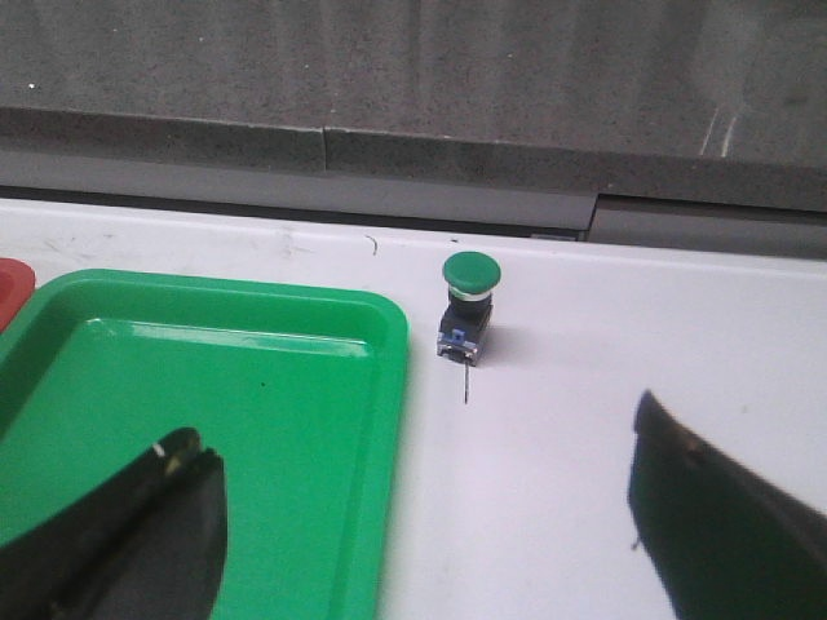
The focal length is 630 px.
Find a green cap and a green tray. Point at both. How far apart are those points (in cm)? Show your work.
Green cap: at (472, 271), depth ~ 40.8 cm
Green tray: at (286, 375), depth ~ 43.3 cm
Difference in the image plane ~ 14.2 cm
Depth difference = 43.3 - 40.8 = 2.5 cm
Straight-line distance = sqrt(difference in the image plane**2 + depth difference**2) = sqrt(14.2**2 + 2.5**2) = 14.4 cm
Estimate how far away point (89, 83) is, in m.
0.543
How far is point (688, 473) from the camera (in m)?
0.094
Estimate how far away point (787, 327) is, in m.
0.487
